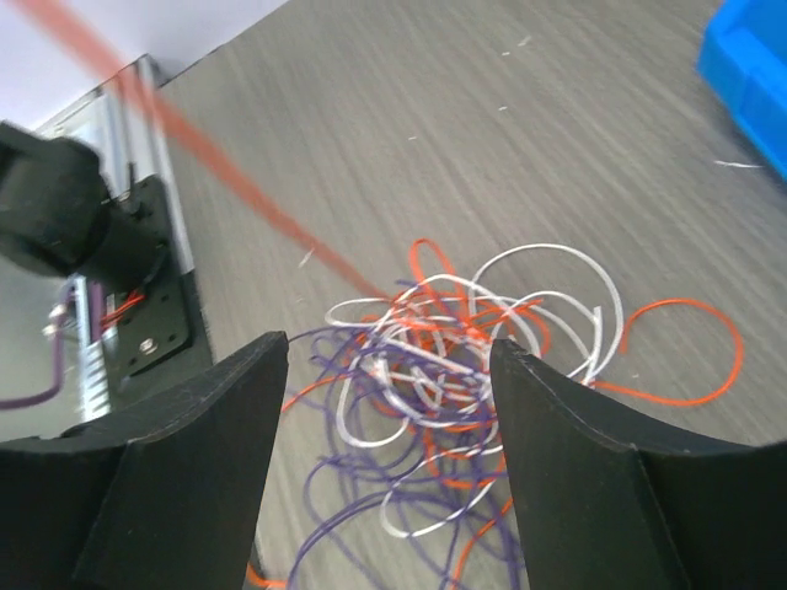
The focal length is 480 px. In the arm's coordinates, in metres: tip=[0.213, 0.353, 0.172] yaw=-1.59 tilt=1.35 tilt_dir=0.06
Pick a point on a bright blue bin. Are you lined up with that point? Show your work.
Bright blue bin: at (742, 64)
Going straight down, the gripper lands at: (479, 437)
Gap right in the image ≈ 0.166 m
Gap up in the image ≈ 0.172 m
Image right, in the arm's axes = (cos(yaw), sin(yaw)) = (cos(-1.59), sin(-1.59)) = (-0.019, -1.000)
Image up, in the arm's axes = (-sin(yaw), cos(yaw)) = (1.000, -0.019)
Move = gap right · image right + gap up · image up = 0.166 · (-0.019, -1.000) + 0.172 · (1.000, -0.019) = (0.169, -0.169) m
Goal = tip + move = (0.213, 0.353) + (0.169, -0.169) = (0.382, 0.184) m
Length of the move = √(0.169² + (-0.169)²) = 0.239 m
Lined up (within 0.02 m)? 0.239 ≥ 0.02, so no
